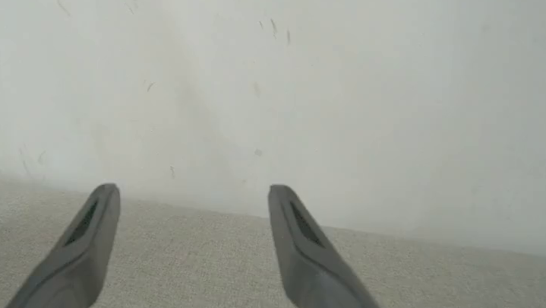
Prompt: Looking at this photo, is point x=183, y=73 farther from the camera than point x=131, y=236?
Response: Yes.

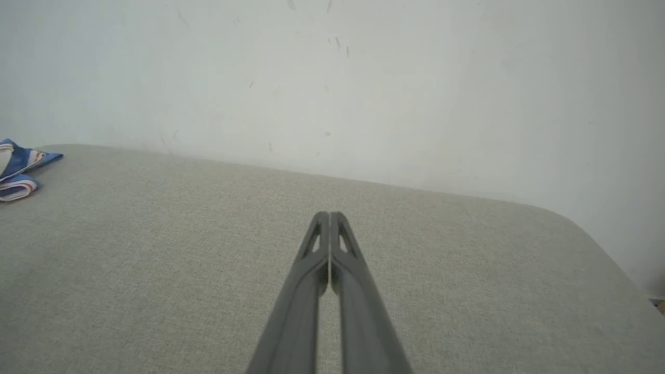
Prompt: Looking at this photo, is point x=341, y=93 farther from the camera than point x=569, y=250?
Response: Yes.

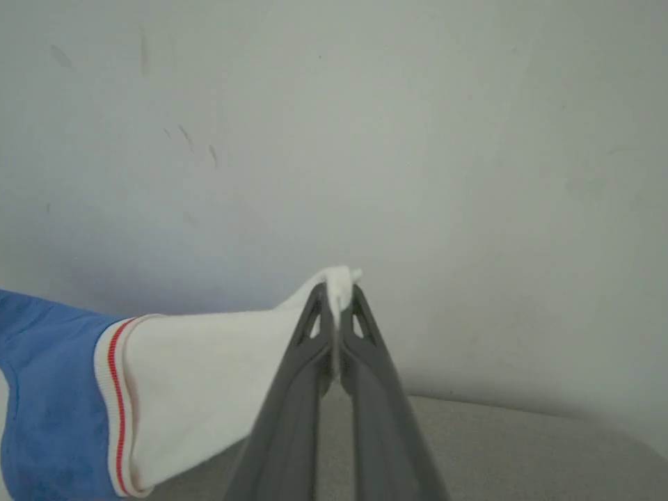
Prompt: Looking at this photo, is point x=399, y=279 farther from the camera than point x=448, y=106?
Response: Yes.

